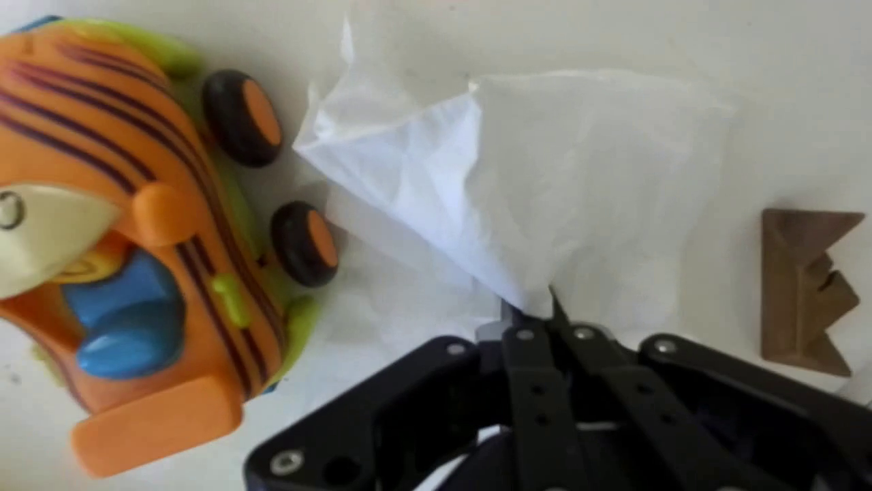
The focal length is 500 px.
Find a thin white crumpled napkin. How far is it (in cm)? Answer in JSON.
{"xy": [599, 170], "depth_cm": 15.7}
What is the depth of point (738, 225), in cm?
17.9
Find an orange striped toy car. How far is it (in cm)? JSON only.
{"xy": [170, 226], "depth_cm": 12.5}
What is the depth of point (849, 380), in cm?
19.8
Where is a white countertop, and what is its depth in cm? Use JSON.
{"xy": [798, 61], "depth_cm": 16.0}
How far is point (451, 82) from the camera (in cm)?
16.2
